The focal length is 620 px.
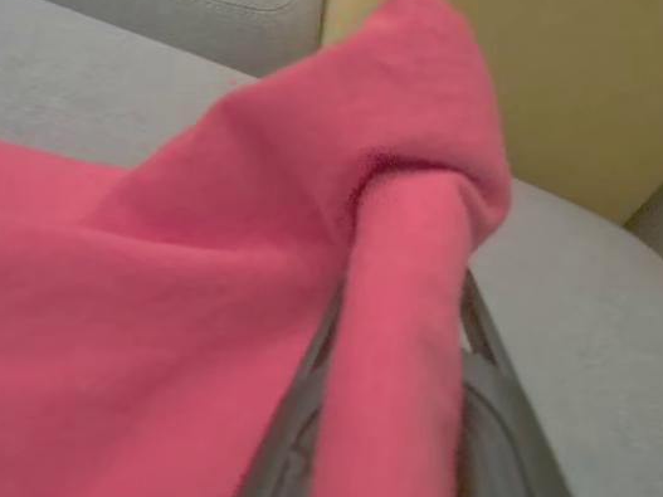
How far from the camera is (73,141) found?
24.9cm

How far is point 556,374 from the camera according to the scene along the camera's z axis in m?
0.26

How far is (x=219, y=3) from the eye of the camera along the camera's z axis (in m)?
0.49

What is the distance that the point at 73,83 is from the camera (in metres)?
0.28

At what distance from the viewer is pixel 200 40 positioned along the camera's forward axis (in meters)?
0.49

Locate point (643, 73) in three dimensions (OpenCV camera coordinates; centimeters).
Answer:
(22.9, -12.9, 42.9)

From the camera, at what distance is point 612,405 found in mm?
265

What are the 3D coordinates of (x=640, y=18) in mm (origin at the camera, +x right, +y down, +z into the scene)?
(212, -158, 398)

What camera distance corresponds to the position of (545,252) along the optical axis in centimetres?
33.9

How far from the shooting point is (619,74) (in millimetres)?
430

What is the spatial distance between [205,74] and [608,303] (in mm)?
251

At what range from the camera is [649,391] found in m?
0.28

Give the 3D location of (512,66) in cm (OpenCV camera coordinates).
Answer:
(13.1, -13.2, 43.3)
